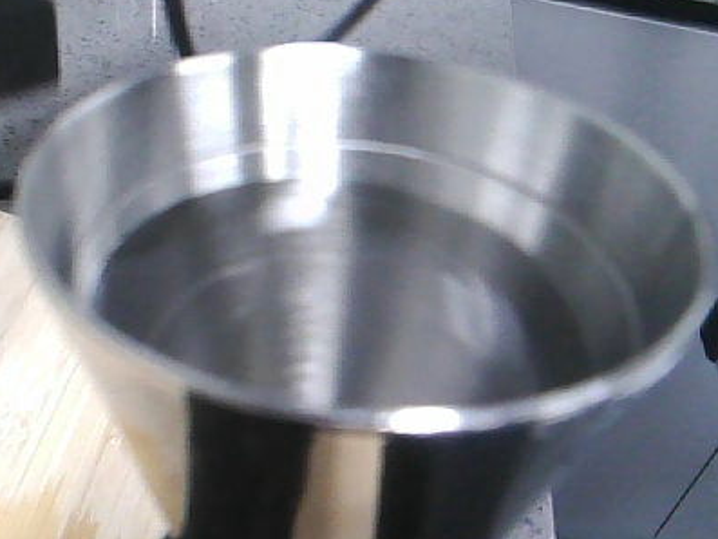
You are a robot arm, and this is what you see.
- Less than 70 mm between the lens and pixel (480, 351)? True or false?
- False.
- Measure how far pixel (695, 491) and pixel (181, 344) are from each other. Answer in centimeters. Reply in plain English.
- The Euclidean distance from pixel (695, 491) to pixel (181, 344) measures 116.6 cm.
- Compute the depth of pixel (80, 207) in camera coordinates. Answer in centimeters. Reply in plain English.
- The range from the camera to pixel (80, 207) is 8.6 cm.
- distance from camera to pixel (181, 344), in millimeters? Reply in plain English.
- The camera is separated from pixel (181, 344) by 106 mm.
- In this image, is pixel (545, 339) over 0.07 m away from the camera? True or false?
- True.
